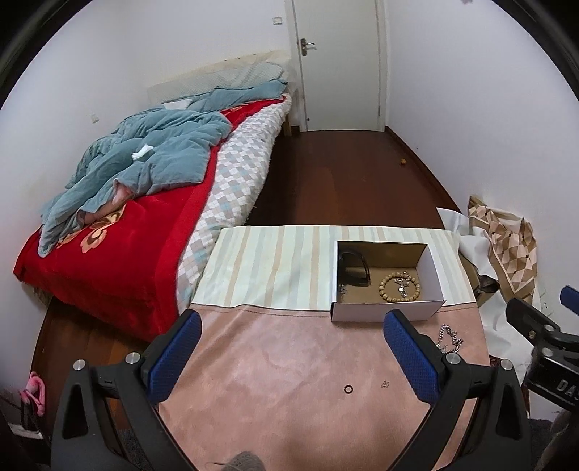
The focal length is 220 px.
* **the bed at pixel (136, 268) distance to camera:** 40 centimeters
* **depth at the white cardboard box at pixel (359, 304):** 29 centimeters
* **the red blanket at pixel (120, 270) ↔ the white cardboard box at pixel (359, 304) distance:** 51 centimeters
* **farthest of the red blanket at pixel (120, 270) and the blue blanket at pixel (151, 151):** the blue blanket
